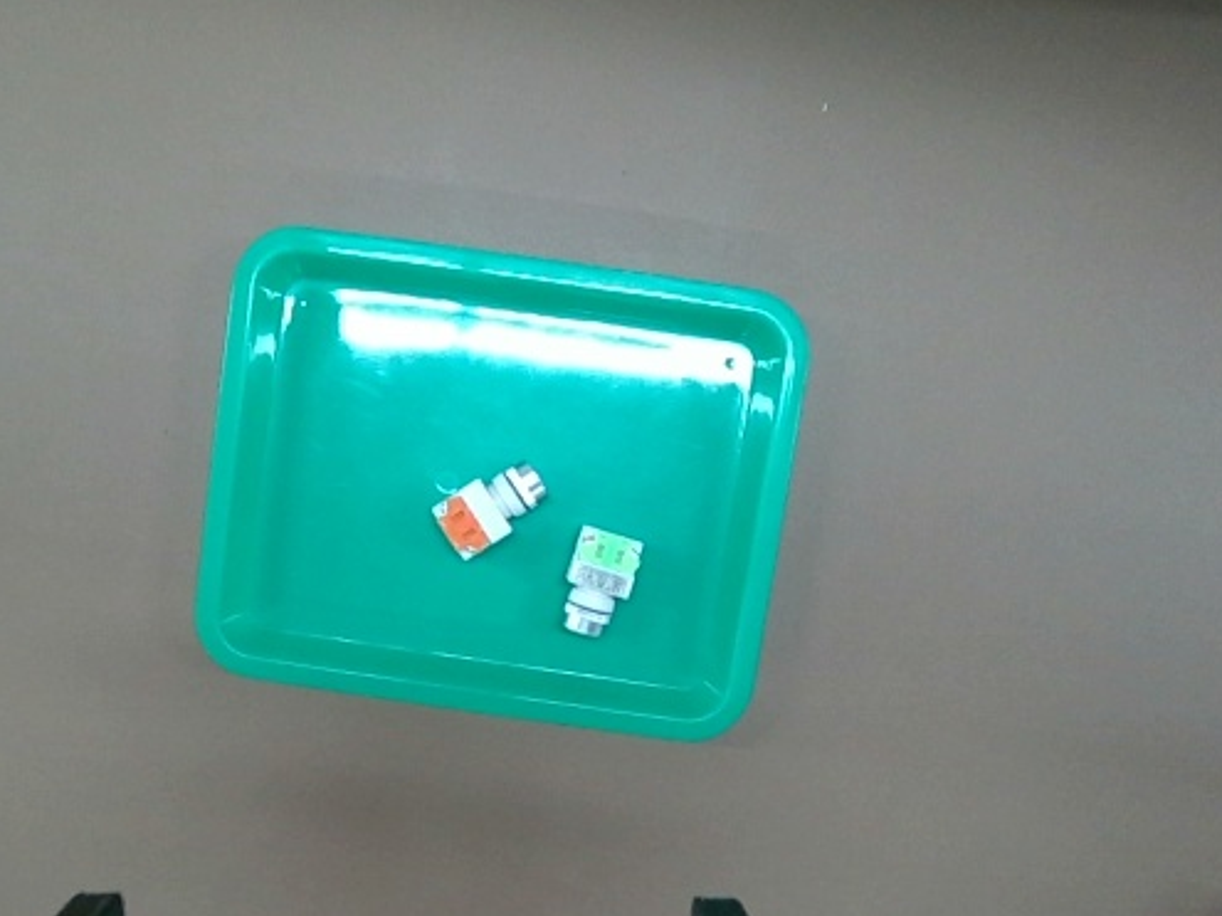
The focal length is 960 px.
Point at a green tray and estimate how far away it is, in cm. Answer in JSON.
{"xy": [396, 371], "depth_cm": 57.7}
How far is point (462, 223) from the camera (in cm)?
56.8
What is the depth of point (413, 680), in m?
0.57
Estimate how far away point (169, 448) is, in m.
0.59
